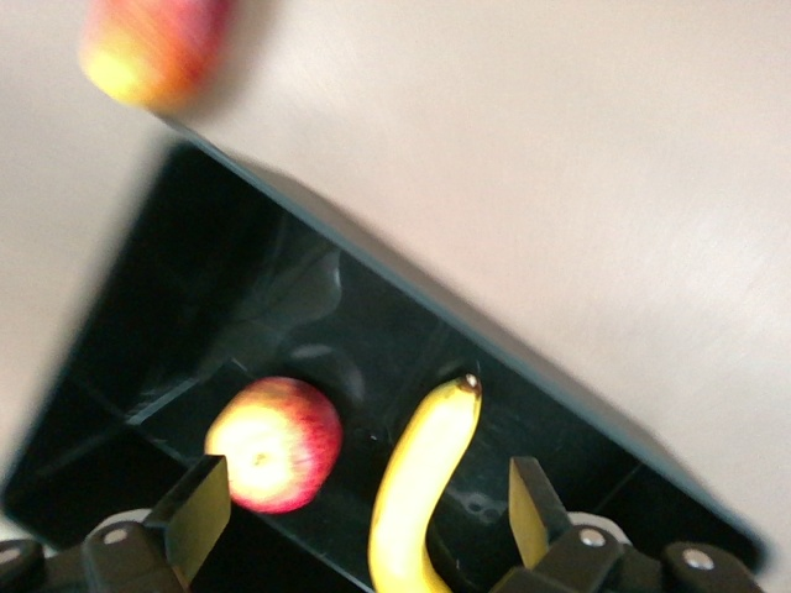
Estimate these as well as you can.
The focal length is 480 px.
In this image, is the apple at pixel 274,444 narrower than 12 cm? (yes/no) yes
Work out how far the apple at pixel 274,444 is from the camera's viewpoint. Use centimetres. 25.8
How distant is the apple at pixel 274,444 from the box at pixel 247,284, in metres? 0.107
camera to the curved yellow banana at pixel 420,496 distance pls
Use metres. 0.275
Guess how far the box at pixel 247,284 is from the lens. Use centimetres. 31.0
